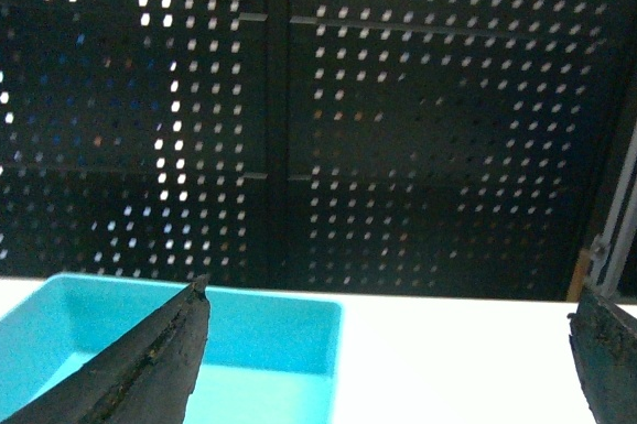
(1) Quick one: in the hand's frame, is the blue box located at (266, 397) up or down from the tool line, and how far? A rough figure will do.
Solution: The gripper's vertical error to the blue box located at (266, 397), expressed in its own frame, is 0.32 m down.
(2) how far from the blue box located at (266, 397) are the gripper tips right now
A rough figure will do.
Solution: The blue box located at (266, 397) is 0.39 m away.
